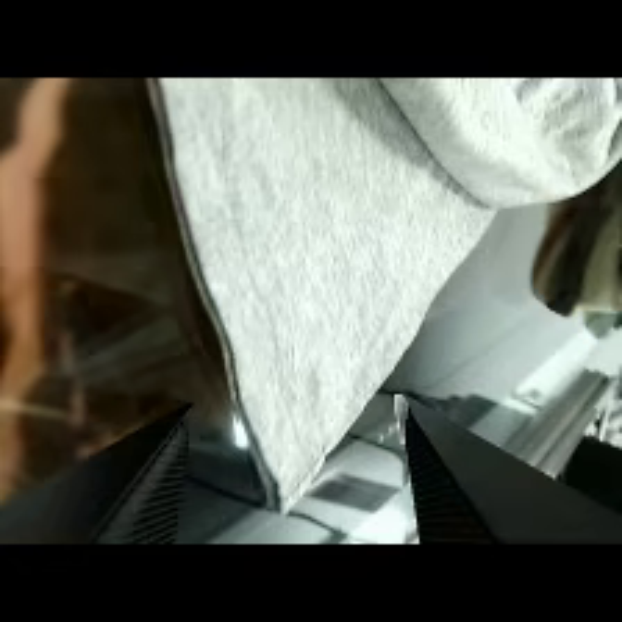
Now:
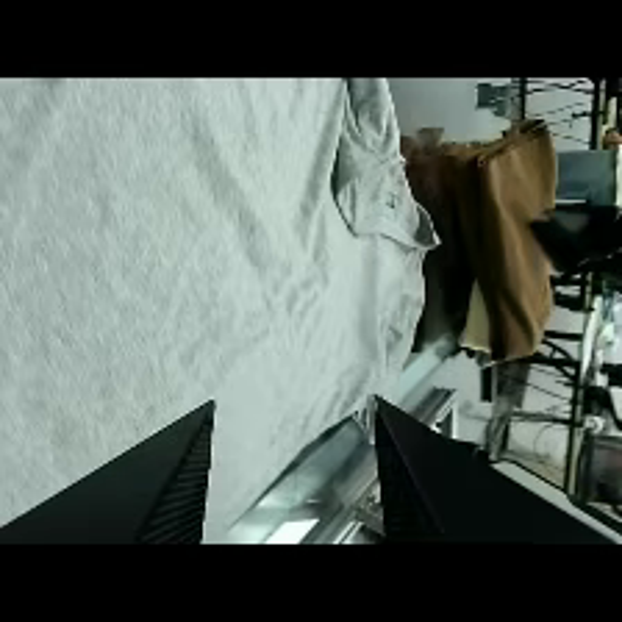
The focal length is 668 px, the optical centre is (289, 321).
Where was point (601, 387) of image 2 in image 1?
out of view
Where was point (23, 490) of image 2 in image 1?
out of view
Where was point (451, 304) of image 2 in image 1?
out of view
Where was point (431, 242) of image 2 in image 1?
out of view
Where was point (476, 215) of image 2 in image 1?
out of view
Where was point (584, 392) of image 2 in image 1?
out of view
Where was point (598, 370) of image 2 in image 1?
out of view
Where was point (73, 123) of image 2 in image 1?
out of view
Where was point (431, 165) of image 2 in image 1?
out of view
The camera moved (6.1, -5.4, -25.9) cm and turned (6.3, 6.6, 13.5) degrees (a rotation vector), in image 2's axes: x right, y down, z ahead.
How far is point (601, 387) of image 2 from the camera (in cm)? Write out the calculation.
Match in image 1: out of view, so can't triangulate
Depth by eye ~ 259.3 cm
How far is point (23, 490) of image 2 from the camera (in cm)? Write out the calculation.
Match in image 1: out of view, so can't triangulate
Depth by eye ~ 33.6 cm
